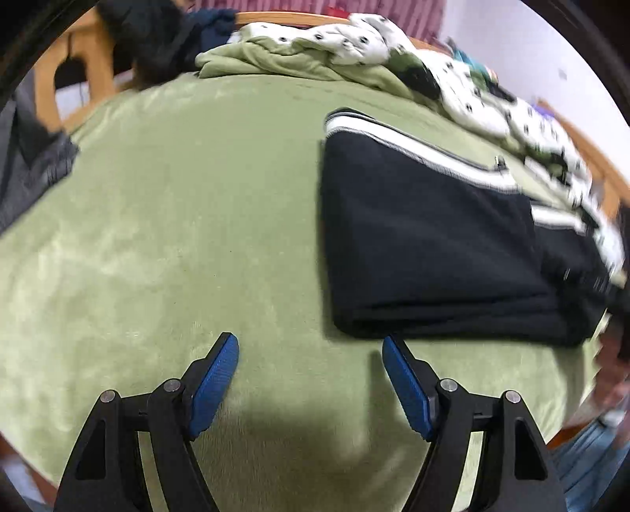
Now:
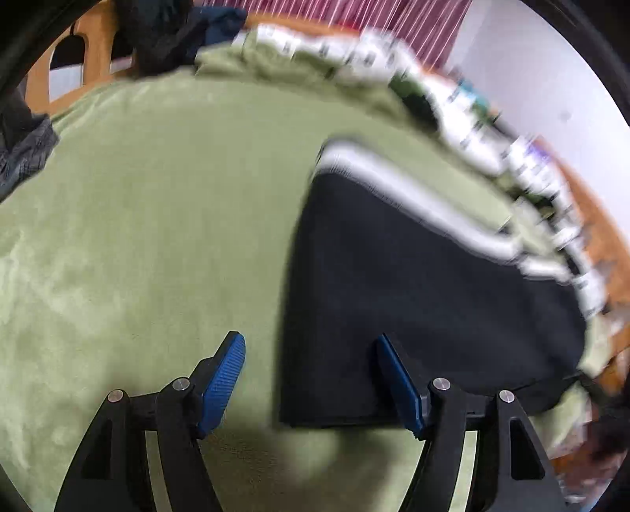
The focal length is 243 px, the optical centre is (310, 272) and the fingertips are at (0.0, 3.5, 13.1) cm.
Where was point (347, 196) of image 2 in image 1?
[355, 147]
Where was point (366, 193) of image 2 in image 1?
[371, 141]
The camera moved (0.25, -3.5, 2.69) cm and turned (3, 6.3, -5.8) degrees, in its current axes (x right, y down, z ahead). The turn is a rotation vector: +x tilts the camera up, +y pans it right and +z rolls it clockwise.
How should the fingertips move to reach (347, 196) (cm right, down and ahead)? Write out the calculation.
Same point in image 1: (355, 147)
Lens distortion: too large to triangulate
Depth ~ 19.8 cm
Right of the camera ~ 3.1 cm
Down from the camera ~ -6.5 cm
Offset = (right, down, depth) - fingertips = (3.1, -6.5, 19.8) - (0.0, 3.5, 13.1) = (3.1, -10.0, 6.7) cm
Between the fingers? no
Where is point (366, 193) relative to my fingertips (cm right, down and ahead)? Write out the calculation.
Same point in image 1: (371, 141)
Lens distortion: too large to triangulate
Depth ~ 20.8 cm
Right of the camera ~ 5.0 cm
Down from the camera ~ -7.2 cm
Offset = (right, down, depth) - fingertips = (5.0, -7.2, 20.8) - (0.0, 3.5, 13.1) = (5.0, -10.7, 7.7) cm
Between the fingers? no
